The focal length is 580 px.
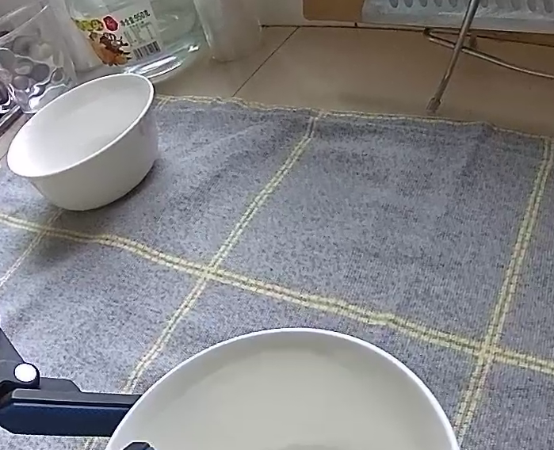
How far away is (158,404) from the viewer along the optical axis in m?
0.147

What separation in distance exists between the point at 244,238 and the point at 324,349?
0.600 ft

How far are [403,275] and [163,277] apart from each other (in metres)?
0.129

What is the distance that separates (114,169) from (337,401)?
24.9 cm

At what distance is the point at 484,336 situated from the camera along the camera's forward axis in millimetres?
245

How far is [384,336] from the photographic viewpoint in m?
0.258

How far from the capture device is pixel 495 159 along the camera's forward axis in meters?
0.323

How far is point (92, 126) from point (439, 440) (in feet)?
1.182

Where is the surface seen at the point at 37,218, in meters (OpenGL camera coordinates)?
(-0.170, 0.009, -0.397)

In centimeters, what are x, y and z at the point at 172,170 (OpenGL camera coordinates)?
(-6.8, 3.6, -38.0)

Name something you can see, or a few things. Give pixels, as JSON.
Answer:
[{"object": "glass mug", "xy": [17, 55]}]

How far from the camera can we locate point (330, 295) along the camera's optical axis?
0.924 feet

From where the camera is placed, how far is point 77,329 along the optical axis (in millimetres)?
307

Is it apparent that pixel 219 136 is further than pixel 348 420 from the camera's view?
Yes

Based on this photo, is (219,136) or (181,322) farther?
(219,136)

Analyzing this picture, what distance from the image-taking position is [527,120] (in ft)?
1.121

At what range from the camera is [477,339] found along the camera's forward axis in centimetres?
24.5

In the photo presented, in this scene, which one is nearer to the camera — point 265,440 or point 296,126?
point 265,440
